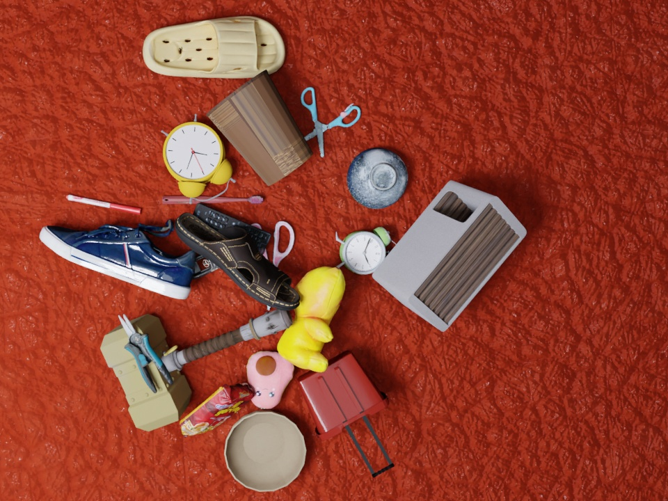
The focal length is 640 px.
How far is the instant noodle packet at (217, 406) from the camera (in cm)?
116.9
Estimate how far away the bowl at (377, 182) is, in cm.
117.4
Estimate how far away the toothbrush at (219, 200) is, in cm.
119.6
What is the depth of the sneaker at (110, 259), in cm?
115.5
